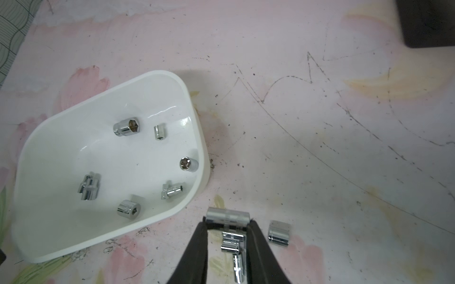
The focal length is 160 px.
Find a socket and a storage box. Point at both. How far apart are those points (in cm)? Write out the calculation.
Socket: pixel (228, 215), depth ≈ 9.3 cm
Storage box: pixel (61, 147), depth ≈ 24.5 cm
Difference across the image ≈ 25.5 cm
Depth difference = 24.5 - 9.3 = 15.2 cm
Straight-line distance = sqrt(difference across the image^2 + depth difference^2) = sqrt(25.5^2 + 15.2^2) = 29.7 cm
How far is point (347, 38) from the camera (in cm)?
23.3
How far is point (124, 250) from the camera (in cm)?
21.9
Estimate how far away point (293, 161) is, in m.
0.205
